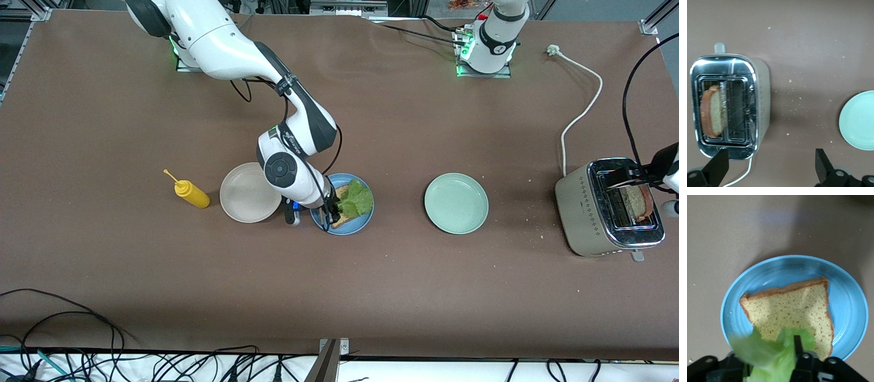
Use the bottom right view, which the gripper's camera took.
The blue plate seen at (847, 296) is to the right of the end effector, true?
Yes
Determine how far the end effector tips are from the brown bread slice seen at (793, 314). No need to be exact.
5 cm
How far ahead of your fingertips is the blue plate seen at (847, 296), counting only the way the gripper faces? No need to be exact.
4 cm
